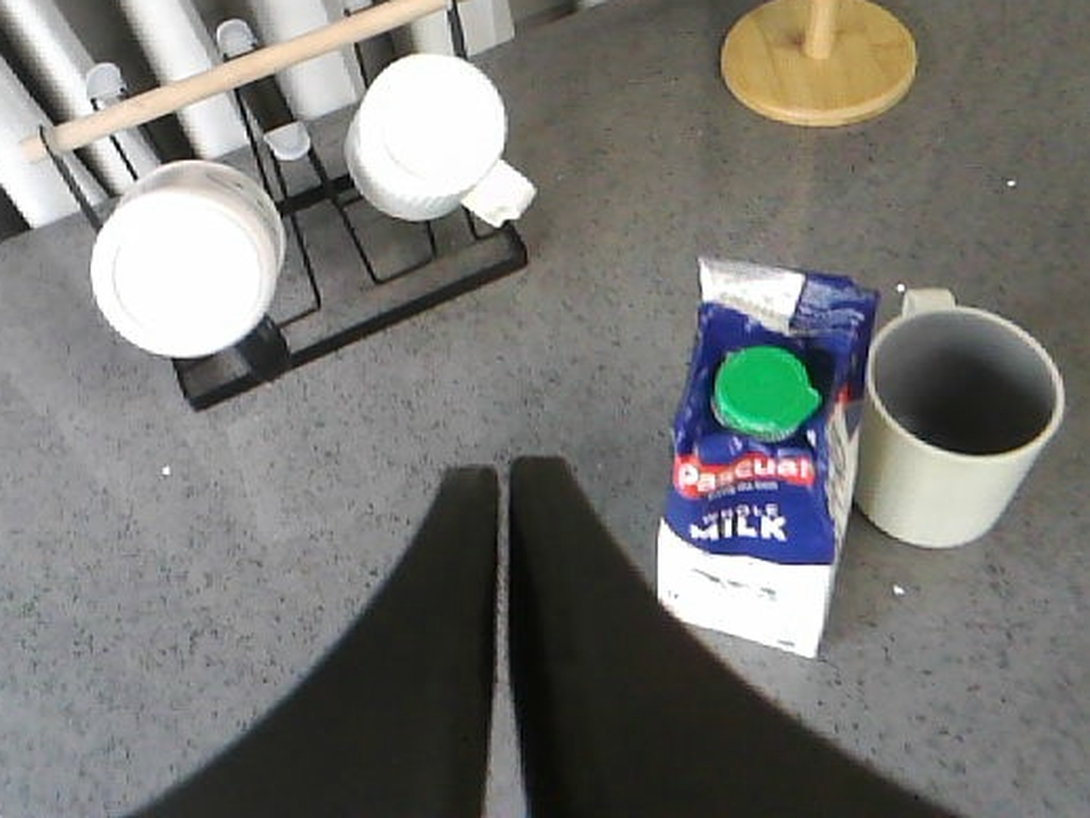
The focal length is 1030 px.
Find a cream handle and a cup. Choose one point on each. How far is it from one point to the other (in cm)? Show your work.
Cream handle: at (380, 17), depth: about 55.4 cm
Cup: at (964, 395), depth: about 51.4 cm
Offset in the image plane: about 35.4 cm
Depth offset = 55.4 - 51.4 = 4.0 cm
Total distance = sqrt(offset in the image plane^2 + depth offset^2) = sqrt(35.4^2 + 4.0^2) = 35.6 cm
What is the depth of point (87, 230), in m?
0.729
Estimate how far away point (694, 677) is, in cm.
7.3
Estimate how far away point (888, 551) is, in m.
0.516
